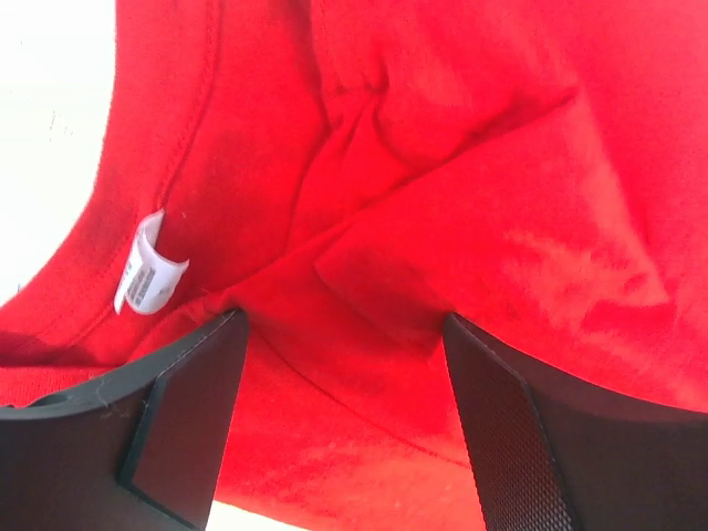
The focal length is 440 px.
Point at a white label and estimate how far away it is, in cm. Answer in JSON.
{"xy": [151, 277], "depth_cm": 13.5}
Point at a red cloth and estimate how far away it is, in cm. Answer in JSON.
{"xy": [367, 170], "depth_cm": 12.8}
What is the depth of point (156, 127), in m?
0.124
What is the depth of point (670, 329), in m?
0.146
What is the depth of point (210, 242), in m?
0.138
